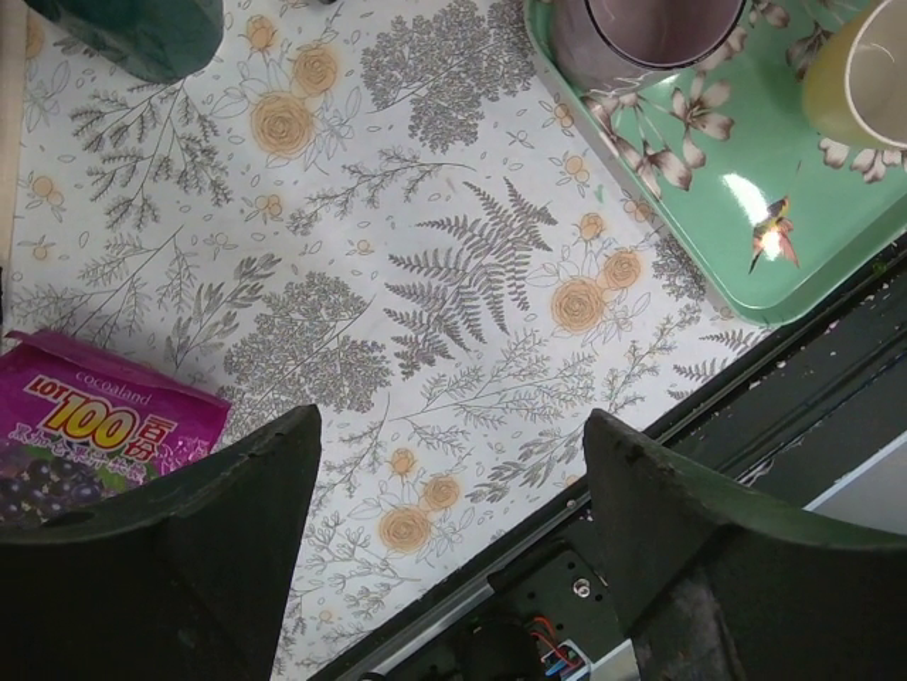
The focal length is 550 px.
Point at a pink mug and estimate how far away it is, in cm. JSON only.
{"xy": [612, 46], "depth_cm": 28.4}
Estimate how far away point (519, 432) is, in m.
0.420
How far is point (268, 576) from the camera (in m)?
0.108
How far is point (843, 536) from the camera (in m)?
0.064
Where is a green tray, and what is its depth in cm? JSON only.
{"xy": [716, 142], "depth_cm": 38.5}
